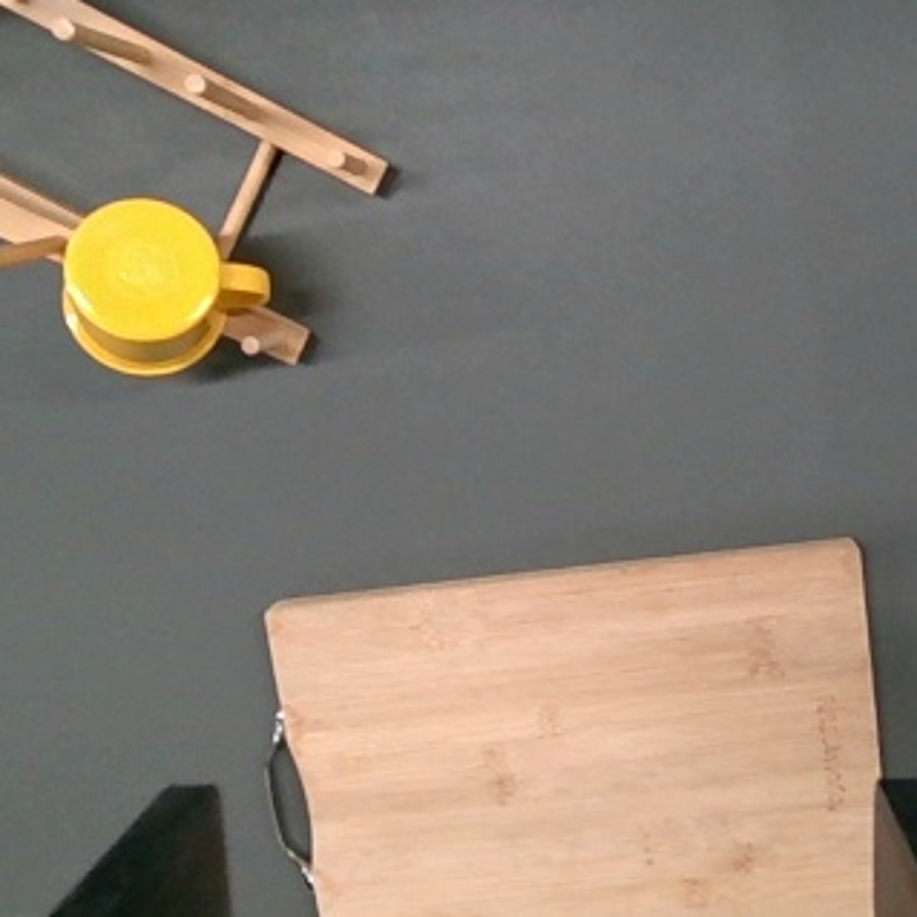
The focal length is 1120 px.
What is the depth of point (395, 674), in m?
0.624
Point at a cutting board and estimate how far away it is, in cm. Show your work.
Location: (573, 771)
Endpoints: (309, 800), (875, 741)
Size in the image = √((875 − 309)² + (800 − 741)²) = 569 px
Real size ≈ 32.4 cm
Depth = focal length × real size / size in the image = 1120 × 32.4 / 569 = 63.8 cm
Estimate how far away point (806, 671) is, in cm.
61.4
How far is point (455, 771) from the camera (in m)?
0.632
